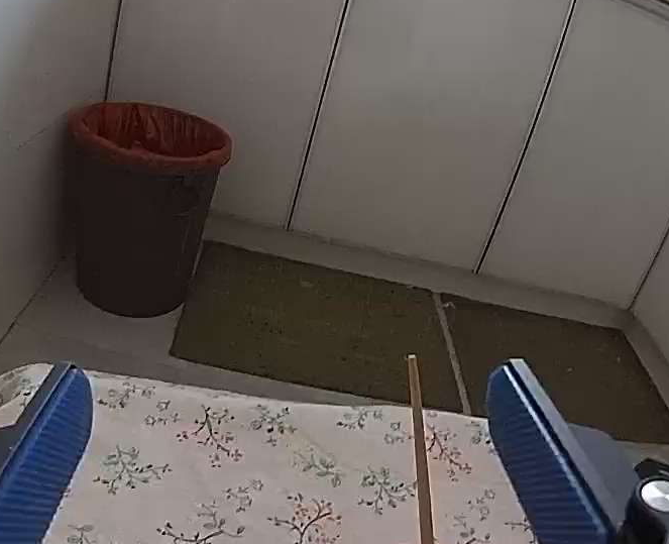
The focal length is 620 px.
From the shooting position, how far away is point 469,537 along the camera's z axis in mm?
470

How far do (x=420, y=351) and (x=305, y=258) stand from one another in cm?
31.8

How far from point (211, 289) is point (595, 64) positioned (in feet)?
2.769

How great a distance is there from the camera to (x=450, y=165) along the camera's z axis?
3.840ft

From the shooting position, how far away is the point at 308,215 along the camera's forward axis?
4.039 feet

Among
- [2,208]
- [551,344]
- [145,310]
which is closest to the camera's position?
[2,208]

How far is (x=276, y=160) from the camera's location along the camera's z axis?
1.166 meters

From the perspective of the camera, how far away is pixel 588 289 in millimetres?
1328

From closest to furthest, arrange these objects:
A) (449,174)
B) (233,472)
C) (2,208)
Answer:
(233,472)
(2,208)
(449,174)

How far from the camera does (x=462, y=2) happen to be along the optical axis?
1.011 m

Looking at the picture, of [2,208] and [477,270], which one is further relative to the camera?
[477,270]

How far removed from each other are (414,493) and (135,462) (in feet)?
0.737

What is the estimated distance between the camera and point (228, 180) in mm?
1188

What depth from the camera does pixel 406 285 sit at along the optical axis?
4.394 feet

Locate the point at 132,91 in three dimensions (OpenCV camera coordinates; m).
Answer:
(-0.378, -0.336, 1.090)

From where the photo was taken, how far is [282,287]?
1208mm

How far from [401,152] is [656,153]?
544 mm

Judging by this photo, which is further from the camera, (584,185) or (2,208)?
(584,185)

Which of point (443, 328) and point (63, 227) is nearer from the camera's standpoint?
point (63, 227)

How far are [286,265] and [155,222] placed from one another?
0.401 metres

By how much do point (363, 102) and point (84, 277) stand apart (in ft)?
1.925

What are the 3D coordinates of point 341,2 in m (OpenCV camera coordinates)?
(0.016, -0.466, 1.012)

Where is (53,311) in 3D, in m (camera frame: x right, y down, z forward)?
(-0.466, 0.073, 0.966)
